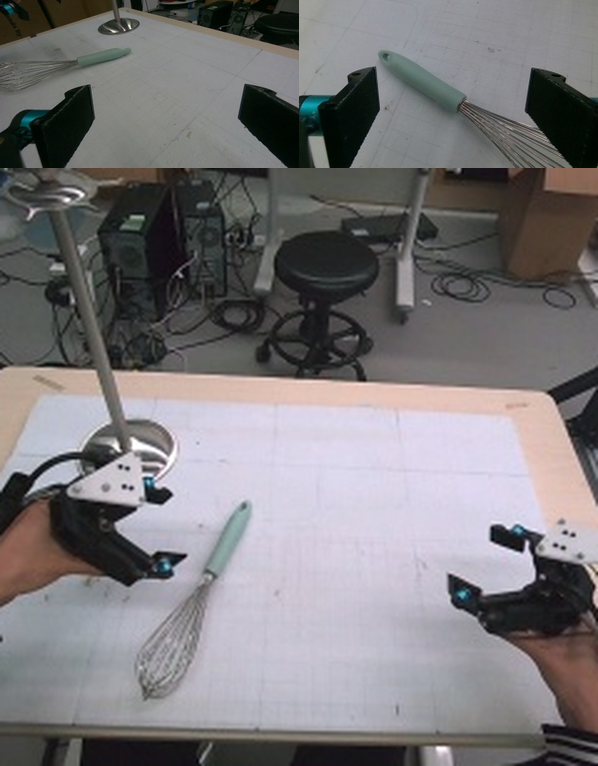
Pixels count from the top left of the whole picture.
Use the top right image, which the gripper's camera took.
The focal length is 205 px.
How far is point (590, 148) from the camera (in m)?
0.071
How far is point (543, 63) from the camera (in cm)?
23.9
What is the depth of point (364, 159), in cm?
21.3
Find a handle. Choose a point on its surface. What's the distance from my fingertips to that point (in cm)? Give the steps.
Where the fingertips would meet: pixel (449, 83), depth ≈ 11.4 cm
Handle: pixel (421, 81), depth ≈ 22.6 cm
Ahead = object depth - fingertip depth = 22.6 - 11.4 = 11.2 cm
Right of the fingertips ≈ -2.2 cm
Down from the fingertips ≈ 0.5 cm
Total distance = √(ahead² + right² + down²) = √(11.2² + (-2.2)² + 0.5²) = 11.4 cm
